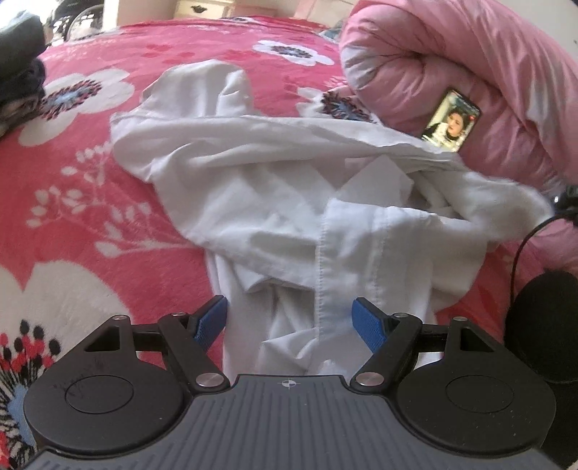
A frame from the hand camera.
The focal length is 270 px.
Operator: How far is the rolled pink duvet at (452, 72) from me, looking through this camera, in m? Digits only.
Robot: 0.350
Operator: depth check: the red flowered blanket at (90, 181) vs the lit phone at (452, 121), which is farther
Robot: lit phone
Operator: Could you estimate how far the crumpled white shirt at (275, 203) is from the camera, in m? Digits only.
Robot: 0.203
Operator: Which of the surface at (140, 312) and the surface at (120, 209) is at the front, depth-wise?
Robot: surface at (140, 312)
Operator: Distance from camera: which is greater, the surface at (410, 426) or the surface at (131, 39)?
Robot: surface at (131, 39)
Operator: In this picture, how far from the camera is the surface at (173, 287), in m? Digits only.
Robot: 0.169
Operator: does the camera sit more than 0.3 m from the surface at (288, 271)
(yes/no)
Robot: no
